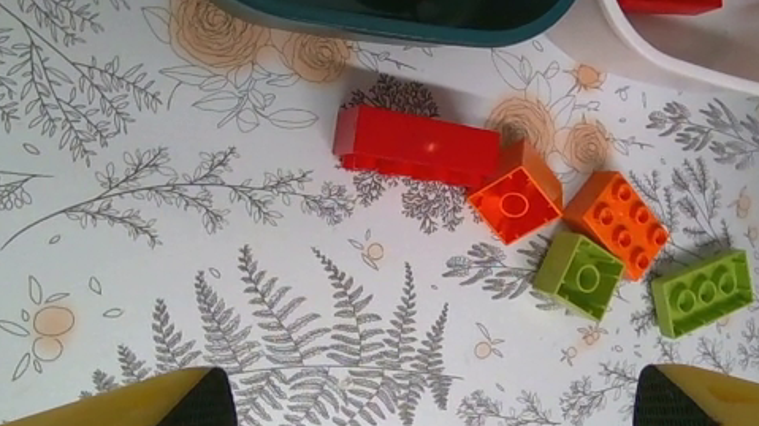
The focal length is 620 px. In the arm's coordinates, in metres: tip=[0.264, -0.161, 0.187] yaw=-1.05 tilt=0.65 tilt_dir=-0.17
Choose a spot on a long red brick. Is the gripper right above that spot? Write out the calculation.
Long red brick: at (417, 144)
Going straight down, the gripper lands at: (246, 268)
Gap right in the picture ≈ 0.061 m
Gap up in the picture ≈ 0.049 m
Picture right, in the arm's axes = (cos(yaw), sin(yaw)) = (cos(-1.05), sin(-1.05)) = (0.498, -0.867)
Picture up, in the arm's axes = (-sin(yaw), cos(yaw)) = (0.867, 0.498)
Move = gap right · picture right + gap up · picture up = 0.061 · (0.498, -0.867) + 0.049 · (0.867, 0.498) = (0.073, -0.028) m
Goal = tip + move = (0.264, -0.161) + (0.073, -0.028) = (0.337, -0.189) m
Length of the move = √(0.073² + (-0.028)²) = 0.078 m
Lined up (within 0.02 m)? 0.078 ≥ 0.02, so no
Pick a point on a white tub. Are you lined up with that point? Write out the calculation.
White tub: at (750, 41)
Going straight down, the gripper lands at: (246, 268)
Gap right in the picture ≈ 0.272 m
Gap up in the picture ≈ 0.111 m
Picture right, in the arm's axes = (cos(yaw), sin(yaw)) = (cos(-1.05), sin(-1.05)) = (0.498, -0.867)
Picture up, in the arm's axes = (-sin(yaw), cos(yaw)) = (0.867, 0.498)
Move = gap right · picture right + gap up · picture up = 0.272 · (0.498, -0.867) + 0.111 · (0.867, 0.498) = (0.232, -0.181) m
Goal = tip + move = (0.264, -0.161) + (0.232, -0.181) = (0.496, -0.342) m
Length of the move = √(0.232² + (-0.181)²) = 0.294 m
Lined up (within 0.02 m)? 0.294 ≥ 0.02, so no
